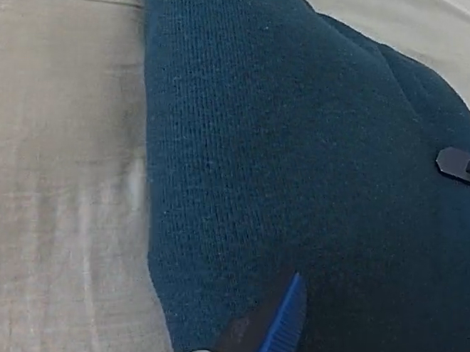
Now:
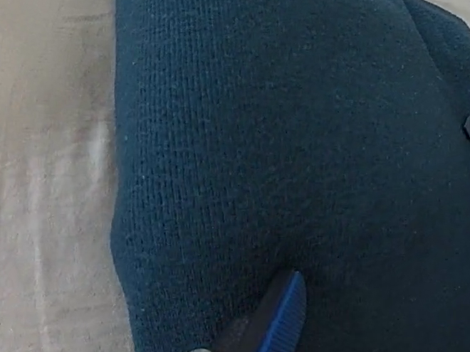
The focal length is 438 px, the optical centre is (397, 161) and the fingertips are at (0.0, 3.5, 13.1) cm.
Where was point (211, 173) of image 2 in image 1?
[216, 203]
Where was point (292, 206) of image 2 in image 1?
[290, 223]
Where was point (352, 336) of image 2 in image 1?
[344, 343]
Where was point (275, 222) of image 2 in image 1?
[273, 236]
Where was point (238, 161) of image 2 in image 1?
[238, 192]
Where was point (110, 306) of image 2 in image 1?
[148, 311]
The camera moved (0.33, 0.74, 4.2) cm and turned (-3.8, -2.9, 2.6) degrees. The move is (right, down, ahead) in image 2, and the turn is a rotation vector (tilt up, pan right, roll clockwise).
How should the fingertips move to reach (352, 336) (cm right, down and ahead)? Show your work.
Same point in image 1: (344, 343)
Lens distortion: too large to triangulate
Depth ≈ 13.6 cm
Right of the camera ≈ -1.5 cm
Down from the camera ≈ 5.8 cm
Offset = (right, down, depth) − fingertips = (-1.5, 5.8, 13.6) − (0.0, 3.5, 13.1) = (-1.5, 2.3, 0.5) cm
Is that point where the fingertips would close? no
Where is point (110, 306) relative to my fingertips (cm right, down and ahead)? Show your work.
Same point in image 1: (148, 311)
Lens distortion: too large to triangulate
Depth ≈ 11.4 cm
Right of the camera ≈ -9.3 cm
Down from the camera ≈ 4.7 cm
Offset = (right, down, depth) − fingertips = (-9.3, 4.7, 11.4) − (0.0, 3.5, 13.1) = (-9.3, 1.2, -1.7) cm
Is that point where the fingertips would close? no
